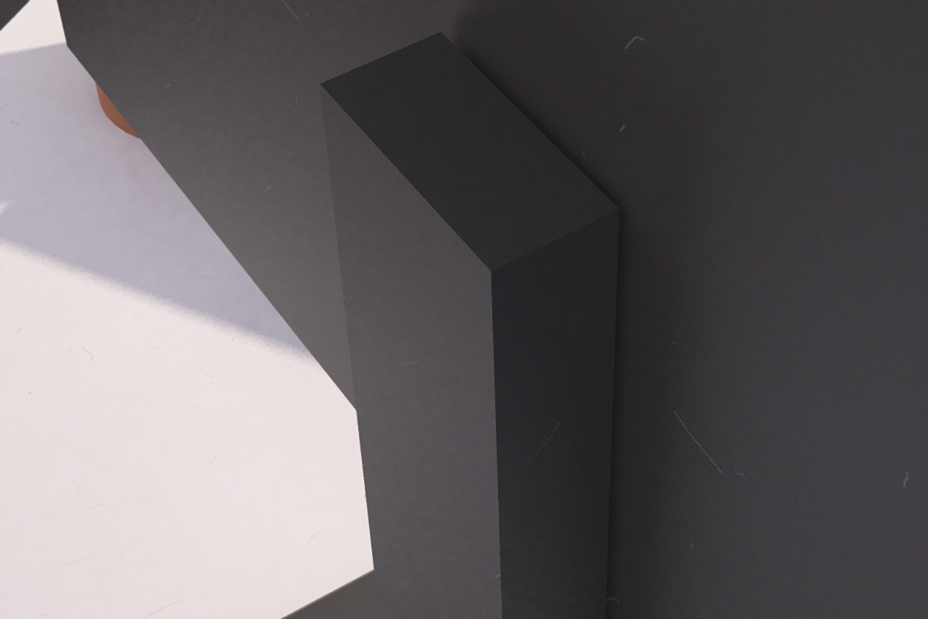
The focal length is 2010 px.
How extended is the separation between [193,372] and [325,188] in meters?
0.236

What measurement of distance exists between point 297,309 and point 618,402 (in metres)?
0.170

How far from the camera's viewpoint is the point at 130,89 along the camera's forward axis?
1.870 ft

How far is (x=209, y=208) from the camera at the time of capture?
0.551m

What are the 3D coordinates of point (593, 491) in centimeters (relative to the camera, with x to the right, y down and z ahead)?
(2.4, 3.4, 37.9)

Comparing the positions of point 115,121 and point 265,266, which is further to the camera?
point 115,121

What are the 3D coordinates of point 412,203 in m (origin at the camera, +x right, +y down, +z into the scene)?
(-0.009, -0.018, 0.337)

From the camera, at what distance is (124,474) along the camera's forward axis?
65.1 centimetres

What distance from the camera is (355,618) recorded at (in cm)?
59.8

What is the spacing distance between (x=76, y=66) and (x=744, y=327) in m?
0.528

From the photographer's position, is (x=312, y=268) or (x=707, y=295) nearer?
(x=707, y=295)

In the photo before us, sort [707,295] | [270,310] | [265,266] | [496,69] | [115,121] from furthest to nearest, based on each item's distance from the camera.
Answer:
[115,121] → [270,310] → [265,266] → [496,69] → [707,295]

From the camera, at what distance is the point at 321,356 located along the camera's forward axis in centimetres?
51.8

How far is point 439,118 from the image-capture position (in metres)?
0.344

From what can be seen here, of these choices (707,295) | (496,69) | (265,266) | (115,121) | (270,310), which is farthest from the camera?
(115,121)

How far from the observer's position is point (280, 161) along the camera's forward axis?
1.568ft

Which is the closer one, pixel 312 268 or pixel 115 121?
pixel 312 268

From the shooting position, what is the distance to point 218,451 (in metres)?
0.656

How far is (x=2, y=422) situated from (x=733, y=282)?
1.349ft

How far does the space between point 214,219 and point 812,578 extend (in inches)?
10.47

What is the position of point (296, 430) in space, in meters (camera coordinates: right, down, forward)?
(-0.055, 0.040, 0.661)

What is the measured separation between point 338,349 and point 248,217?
46 millimetres

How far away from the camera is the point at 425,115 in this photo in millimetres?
345
